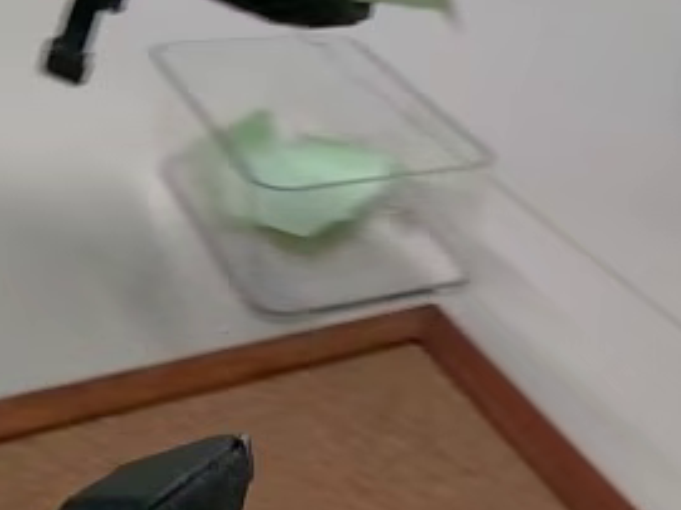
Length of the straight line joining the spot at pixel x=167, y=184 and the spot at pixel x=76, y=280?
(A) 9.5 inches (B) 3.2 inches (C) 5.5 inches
(B)
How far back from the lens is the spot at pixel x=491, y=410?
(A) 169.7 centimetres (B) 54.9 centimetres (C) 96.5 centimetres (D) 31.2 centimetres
(D)
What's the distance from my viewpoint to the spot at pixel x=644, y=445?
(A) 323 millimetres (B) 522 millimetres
(A)
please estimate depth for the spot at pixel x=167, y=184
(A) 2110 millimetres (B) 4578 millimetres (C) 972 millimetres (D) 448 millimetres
(D)
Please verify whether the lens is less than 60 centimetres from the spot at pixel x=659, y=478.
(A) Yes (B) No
(A)
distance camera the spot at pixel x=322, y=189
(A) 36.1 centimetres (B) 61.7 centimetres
(A)
